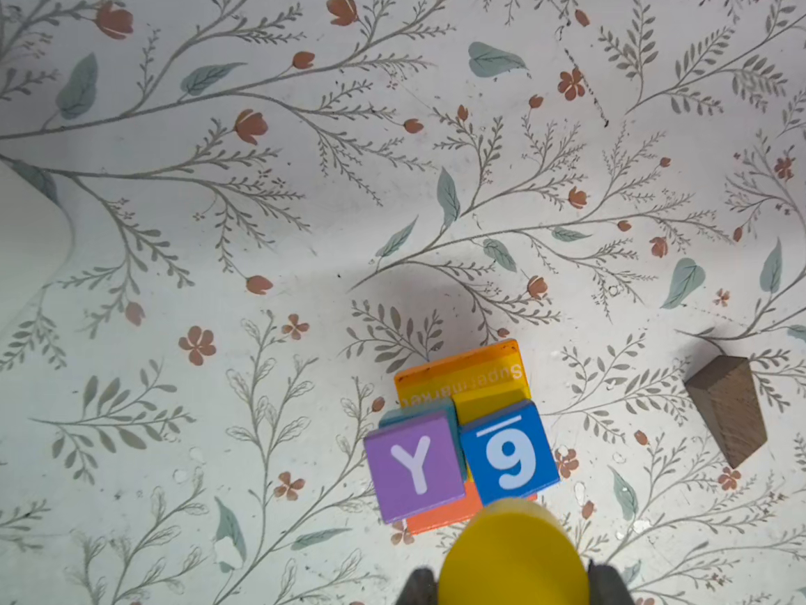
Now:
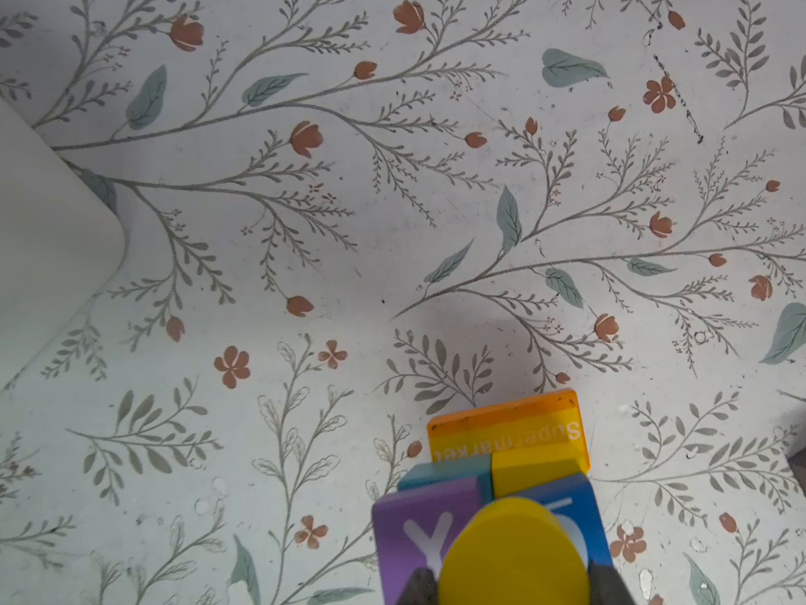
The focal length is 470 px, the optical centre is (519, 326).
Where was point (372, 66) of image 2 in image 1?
[310, 56]
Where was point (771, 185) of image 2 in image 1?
[664, 161]
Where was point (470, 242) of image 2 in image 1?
[415, 219]
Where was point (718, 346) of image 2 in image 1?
[628, 296]
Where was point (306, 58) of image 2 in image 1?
[243, 48]
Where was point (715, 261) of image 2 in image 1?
[622, 226]
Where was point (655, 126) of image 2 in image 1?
[568, 112]
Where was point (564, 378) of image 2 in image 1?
[504, 332]
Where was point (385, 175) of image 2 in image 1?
[331, 160]
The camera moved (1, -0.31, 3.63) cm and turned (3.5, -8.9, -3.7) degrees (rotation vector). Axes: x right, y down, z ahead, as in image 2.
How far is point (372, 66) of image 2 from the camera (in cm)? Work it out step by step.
In image 1: (310, 56)
Lens distortion: small, but non-square pixels can throw off triangulation
Depth: about 22.6 cm
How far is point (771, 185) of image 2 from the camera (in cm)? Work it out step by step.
In image 1: (664, 161)
Lens distortion: small, but non-square pixels can throw off triangulation
Depth: about 22.9 cm
